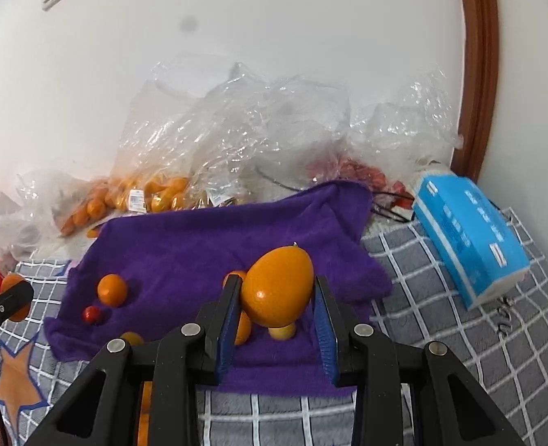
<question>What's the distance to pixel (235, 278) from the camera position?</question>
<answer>112 millimetres</answer>
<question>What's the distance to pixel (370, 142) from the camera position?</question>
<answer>359 millimetres</answer>
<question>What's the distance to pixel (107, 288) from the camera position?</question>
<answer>240 millimetres</answer>
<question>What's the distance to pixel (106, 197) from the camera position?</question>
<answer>418 millimetres</answer>
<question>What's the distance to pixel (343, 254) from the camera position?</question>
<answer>238 millimetres</answer>
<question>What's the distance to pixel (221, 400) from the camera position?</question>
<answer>175 millimetres</answer>
